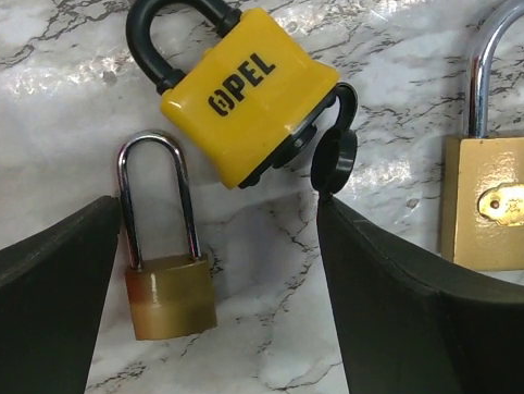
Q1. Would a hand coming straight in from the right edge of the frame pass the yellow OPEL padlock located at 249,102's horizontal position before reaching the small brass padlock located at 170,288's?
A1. yes

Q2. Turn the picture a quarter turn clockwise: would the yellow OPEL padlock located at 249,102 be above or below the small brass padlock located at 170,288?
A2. below

